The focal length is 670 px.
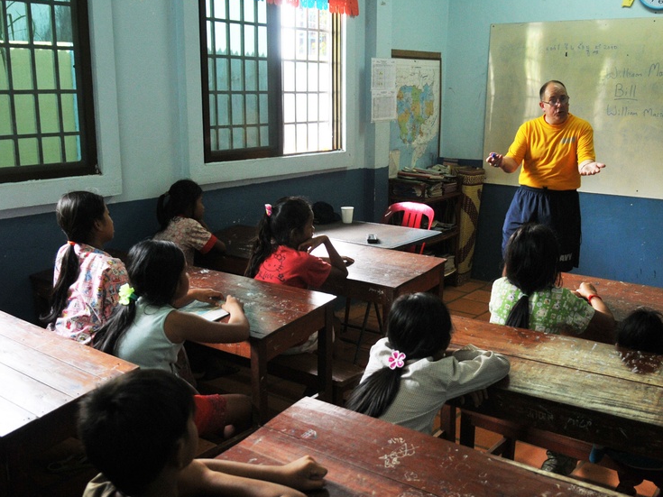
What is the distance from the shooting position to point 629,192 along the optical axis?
5.08m

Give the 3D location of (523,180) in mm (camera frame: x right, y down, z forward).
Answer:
(1145, -403, 4068)

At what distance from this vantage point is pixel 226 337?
7.34 ft

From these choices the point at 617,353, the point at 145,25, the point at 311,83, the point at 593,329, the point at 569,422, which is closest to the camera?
the point at 569,422

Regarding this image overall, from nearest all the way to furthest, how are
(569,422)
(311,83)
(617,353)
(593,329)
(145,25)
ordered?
1. (569,422)
2. (617,353)
3. (593,329)
4. (145,25)
5. (311,83)

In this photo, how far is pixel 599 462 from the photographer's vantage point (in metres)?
2.19

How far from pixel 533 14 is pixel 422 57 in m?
0.88

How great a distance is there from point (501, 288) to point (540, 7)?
3.46 m

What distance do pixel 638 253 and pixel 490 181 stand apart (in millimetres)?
1261

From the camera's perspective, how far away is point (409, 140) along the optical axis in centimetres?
553

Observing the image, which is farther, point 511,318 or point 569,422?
point 511,318

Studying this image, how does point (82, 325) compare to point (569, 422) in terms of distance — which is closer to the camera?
point (569, 422)

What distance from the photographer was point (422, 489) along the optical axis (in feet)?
4.43

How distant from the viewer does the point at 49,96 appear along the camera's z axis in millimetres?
3214

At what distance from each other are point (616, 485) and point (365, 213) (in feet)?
9.80

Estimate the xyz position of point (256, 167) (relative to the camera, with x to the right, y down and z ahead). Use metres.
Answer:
(-0.47, -0.51, 4.18)

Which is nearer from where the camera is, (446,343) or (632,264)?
(446,343)

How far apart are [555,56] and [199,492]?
15.5 ft

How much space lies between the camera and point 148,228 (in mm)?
3688

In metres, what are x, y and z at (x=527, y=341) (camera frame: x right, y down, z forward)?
(0.63, 0.30, 2.19)

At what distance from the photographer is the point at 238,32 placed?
13.4 feet

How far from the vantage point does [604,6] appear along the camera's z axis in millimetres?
4924

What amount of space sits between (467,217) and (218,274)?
121 inches
